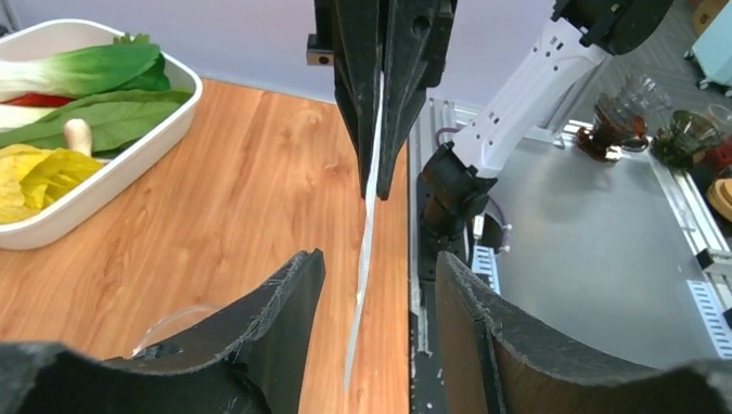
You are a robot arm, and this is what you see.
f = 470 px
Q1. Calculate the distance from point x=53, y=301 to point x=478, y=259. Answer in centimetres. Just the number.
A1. 53.9

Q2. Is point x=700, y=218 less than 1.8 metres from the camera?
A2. Yes.

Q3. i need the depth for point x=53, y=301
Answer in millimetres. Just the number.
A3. 529

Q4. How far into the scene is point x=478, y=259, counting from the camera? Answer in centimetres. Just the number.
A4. 68.5

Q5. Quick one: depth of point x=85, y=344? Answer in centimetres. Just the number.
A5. 50.8

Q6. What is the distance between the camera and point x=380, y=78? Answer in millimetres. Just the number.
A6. 216

